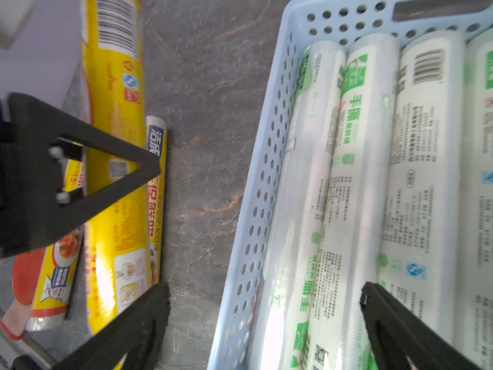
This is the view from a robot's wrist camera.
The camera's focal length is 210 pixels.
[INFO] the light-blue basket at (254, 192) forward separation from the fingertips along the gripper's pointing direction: 8.6 centimetres
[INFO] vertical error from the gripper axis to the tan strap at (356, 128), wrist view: can't see any tan strap
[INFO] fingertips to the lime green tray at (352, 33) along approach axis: not visible
